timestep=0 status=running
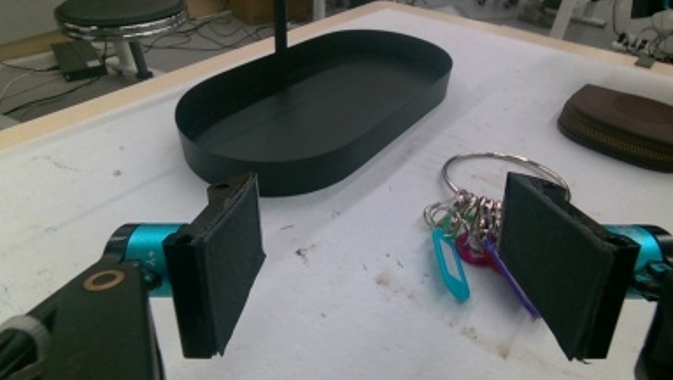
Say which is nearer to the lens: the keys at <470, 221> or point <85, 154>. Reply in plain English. The keys at <470, 221> is in front.
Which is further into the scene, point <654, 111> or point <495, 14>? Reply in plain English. Point <495, 14>, I'd say.
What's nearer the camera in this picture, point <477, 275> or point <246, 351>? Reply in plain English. The nearer one is point <246, 351>.
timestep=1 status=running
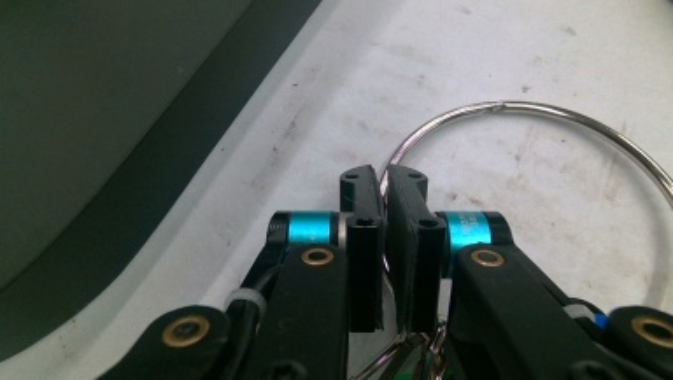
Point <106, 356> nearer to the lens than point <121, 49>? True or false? True
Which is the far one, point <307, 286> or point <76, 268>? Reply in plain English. Point <76, 268> is further.
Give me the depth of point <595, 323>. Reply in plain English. That's 5.9 centimeters.
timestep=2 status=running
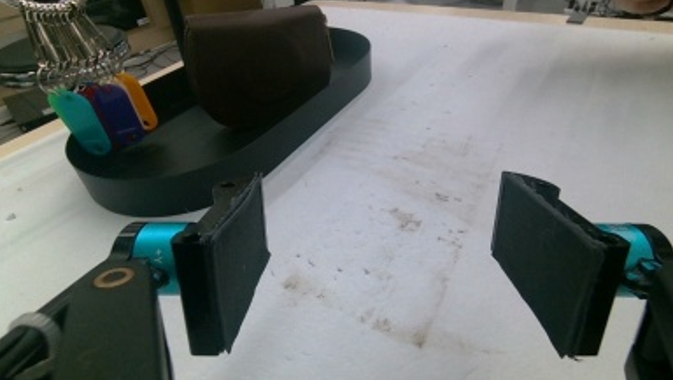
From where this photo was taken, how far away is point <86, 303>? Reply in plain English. Close to 5.9 centimeters.
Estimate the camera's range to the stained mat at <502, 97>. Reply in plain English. The depth is 33.2 centimeters.
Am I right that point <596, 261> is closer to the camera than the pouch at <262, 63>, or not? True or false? True
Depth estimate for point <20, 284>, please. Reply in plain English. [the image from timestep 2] I'd say 21.1 centimeters.
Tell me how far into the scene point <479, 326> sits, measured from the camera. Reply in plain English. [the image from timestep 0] 19.1 centimeters, roughly.
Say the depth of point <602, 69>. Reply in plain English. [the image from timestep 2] 35.9 centimeters or so.
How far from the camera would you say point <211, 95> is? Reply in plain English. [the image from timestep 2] 28.9 centimeters or so.
